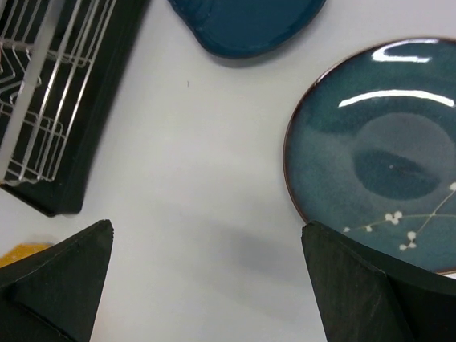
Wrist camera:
With the teal round plate at (373, 147) and the blue plate at (238, 21) compared, the object at the greater distance from the fingertips is the blue plate.
Along the image's vertical axis, the blue plate at (238, 21) is displaced from the rack at (10, 140) in this direction: up.
Taking the blue plate at (238, 21) as reference, the rack at (10, 140) appears on the left side in the photo.
